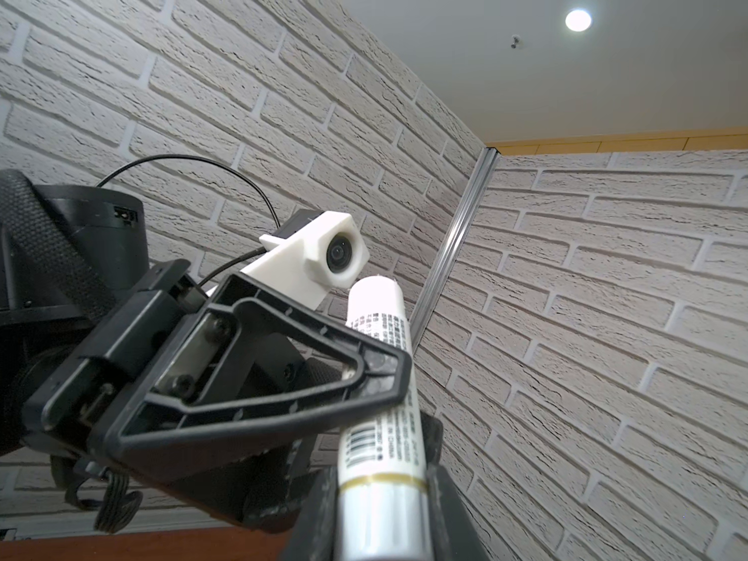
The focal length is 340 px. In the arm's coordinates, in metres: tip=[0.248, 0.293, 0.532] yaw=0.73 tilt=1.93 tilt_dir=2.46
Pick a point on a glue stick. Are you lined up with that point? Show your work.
Glue stick: pixel (385, 551)
Where the gripper would land if lowered vertically: (389, 488)
Gap right in the image ≈ -0.001 m
Gap up in the image ≈ -0.024 m
Image right, in the arm's axes = (cos(yaw), sin(yaw)) = (cos(0.73), sin(0.73)) = (0.745, 0.667)
Image up, in the arm's axes = (-sin(yaw), cos(yaw)) = (-0.667, 0.745)
Move = gap right · image right + gap up · image up = -0.001 · (0.745, 0.667) + (-0.024) · (-0.667, 0.745) = (0.015, -0.019) m
Goal = tip + move = (0.248, 0.293) + (0.015, -0.019) = (0.263, 0.274) m
Length of the move = √(0.015² + (-0.019)²) = 0.024 m
Lined up (within 0.02 m)? 0.024 ≥ 0.02, so no
